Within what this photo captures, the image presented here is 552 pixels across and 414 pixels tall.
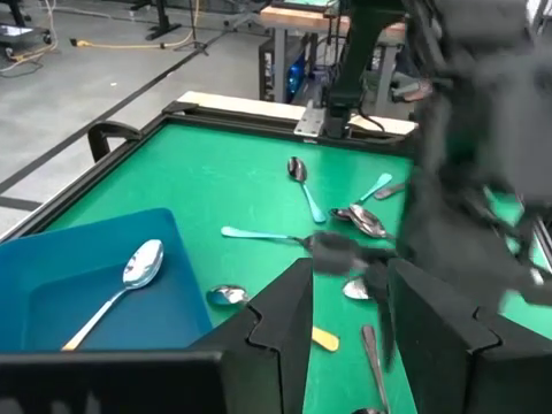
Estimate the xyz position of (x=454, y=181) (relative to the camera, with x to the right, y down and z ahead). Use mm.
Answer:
(110, -16, 219)

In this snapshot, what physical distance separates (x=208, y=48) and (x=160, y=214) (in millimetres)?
3806

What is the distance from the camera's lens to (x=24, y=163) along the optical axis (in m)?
2.169

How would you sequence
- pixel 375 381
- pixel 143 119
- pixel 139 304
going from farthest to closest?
pixel 143 119
pixel 139 304
pixel 375 381

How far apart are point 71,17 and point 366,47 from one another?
195.74 inches

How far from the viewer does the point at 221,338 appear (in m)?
0.063

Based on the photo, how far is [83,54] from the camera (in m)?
3.563

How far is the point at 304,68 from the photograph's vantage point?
2693 mm

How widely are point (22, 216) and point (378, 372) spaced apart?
1.924m

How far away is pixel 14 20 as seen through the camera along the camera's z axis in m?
3.700

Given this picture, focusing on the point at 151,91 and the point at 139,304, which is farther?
the point at 151,91

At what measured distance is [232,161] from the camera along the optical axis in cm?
70.8

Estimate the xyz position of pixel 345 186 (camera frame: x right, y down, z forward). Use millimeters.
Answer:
(123, -35, 646)

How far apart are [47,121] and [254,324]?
2940mm

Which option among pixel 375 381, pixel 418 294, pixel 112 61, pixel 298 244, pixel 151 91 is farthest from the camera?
pixel 112 61

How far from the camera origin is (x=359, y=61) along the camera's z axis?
58.6 cm

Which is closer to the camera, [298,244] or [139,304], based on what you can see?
[139,304]

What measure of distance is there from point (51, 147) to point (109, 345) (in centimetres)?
226.3

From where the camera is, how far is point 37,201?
1.911 meters

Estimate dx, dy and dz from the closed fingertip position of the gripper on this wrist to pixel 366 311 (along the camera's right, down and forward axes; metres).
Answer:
(0.087, 0.105, 0.330)

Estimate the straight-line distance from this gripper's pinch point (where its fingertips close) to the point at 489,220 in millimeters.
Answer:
142

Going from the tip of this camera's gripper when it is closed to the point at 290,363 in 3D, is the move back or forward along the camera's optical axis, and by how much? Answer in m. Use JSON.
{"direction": "back", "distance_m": 0.040}

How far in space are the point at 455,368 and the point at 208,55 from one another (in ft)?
13.141

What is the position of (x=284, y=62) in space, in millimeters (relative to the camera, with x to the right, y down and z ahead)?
(51, -768, 1996)

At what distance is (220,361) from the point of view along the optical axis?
3.6 cm

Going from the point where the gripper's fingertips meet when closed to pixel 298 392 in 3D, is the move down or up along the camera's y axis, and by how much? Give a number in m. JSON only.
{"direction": "down", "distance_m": 0.019}

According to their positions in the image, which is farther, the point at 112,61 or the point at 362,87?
the point at 112,61
